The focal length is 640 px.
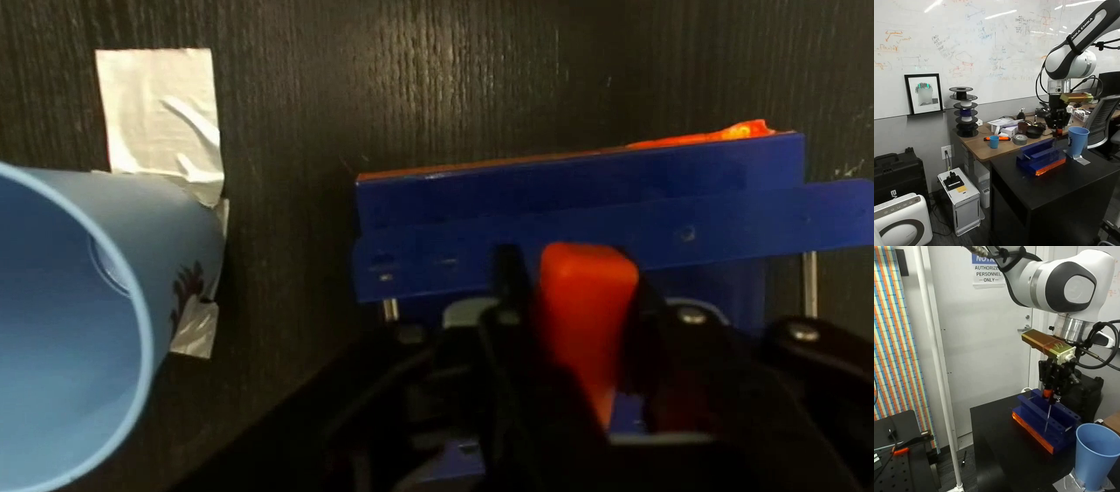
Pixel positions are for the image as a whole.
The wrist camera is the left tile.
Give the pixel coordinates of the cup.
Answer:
(161,231)

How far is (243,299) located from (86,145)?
9.9cm

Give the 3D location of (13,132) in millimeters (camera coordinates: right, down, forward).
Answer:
(-193, -52, 301)

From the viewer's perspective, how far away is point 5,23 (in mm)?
295

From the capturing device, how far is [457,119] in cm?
30.1

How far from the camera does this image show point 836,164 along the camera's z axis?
0.31 meters

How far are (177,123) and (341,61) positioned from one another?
80 mm

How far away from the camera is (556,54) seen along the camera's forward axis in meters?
0.30

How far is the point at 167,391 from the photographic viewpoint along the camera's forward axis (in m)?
0.32

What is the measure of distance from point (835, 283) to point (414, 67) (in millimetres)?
235

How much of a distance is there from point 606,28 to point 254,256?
19.6 centimetres

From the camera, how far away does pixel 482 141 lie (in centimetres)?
30.2

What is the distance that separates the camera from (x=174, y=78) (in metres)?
0.30

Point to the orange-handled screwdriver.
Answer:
(588, 289)

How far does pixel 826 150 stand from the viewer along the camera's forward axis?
305 mm

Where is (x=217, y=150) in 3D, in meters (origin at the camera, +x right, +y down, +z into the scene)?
(-0.101, -0.044, 0.301)
